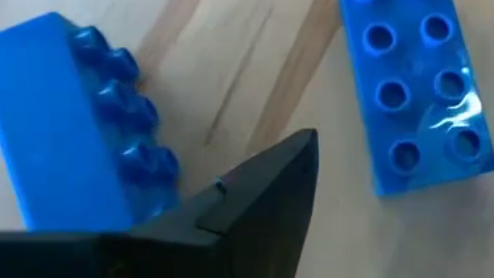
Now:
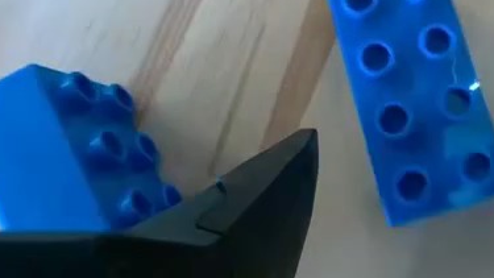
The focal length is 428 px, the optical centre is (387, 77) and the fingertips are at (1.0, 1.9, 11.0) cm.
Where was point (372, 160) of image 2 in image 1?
[369, 131]
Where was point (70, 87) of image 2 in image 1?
[87, 38]
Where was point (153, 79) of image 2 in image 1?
[158, 50]
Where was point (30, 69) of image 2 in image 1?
[50, 16]
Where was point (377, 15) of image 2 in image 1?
[383, 1]
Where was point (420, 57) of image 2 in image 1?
[421, 42]
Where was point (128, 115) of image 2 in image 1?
[132, 78]
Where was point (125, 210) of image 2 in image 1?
[129, 157]
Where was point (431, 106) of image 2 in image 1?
[427, 86]
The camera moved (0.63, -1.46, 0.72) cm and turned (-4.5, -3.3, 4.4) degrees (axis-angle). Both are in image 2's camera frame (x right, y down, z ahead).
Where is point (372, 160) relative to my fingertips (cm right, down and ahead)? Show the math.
Same point in image 1: (369, 131)
Lens distortion: small
Without the rotation = (369, 131) rotated by (4.5, 3.3, -4.4) degrees = (397, 97)
Shift in y = 97 - 160 = -63 px
Pixels from centre = 97 - 77 = 20 px
Depth = (focal length * move down - pixels from centre * move ahead) / shift = (428 * (-1.46) - 20 * 0.72) / (-63) = (-624.88 - 14.4) / (-63) = -639.28 / (-63) = 10.1 cm
Right of the camera = (x - centre x) * depth / focal length = (372 - 387) * 10.1 / 428 = -0.4 cm
Down from the camera = (y - centre y) * depth / focal length = (160 - 77) * 10.1 / 428 = 2.0 cm
From the fingertips = (right, down, depth) - fingertips = (-0.4, 2.0, 10.1) - (1.0, 1.9, 11.0) = (-1.4, 0.1, -0.9) cm
Between the fingers? yes
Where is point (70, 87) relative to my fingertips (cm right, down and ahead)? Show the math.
Same point in image 1: (87, 38)
Lens distortion: small
Without the rotation = (87, 38) rotated by (4.5, 3.3, -4.4) degrees = (117, 28)
Shift in y = 28 - 87 = -59 px
Pixels from centre = 28 - 77 = -49 px
Depth = (focal length * move down - pixels from centre * move ahead) / shift = (428 * (-1.46) - (-49) * 0.72) / (-59) = (-624.88 - (-35.28)) / (-59) = -589.6 / (-59) = 10.0 cm
Right of the camera = (x - centre x) * depth / focal length = (70 - 387) * 10.0 / 428 = -7.4 cm
Down from the camera = (y - centre y) * depth / focal length = (87 - 77) * 10.0 / 428 = 0.2 cm
From the fingertips = (right, down, depth) - fingertips = (-7.4, 0.2, 10.0) - (1.0, 1.9, 11.0) = (-8.4, -1.7, -1.0) cm
Between the fingers? no
